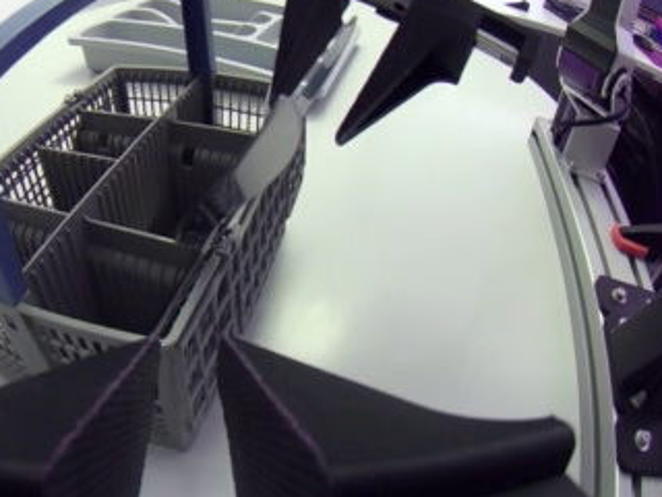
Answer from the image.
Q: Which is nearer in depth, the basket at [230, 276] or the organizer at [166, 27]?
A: basket
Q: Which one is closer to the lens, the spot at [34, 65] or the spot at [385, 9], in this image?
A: spot at [385, 9]
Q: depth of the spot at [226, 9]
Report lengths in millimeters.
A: 719
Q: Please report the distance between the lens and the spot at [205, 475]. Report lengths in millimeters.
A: 229
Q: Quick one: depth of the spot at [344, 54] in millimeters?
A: 617
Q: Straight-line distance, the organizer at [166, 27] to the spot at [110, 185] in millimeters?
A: 457
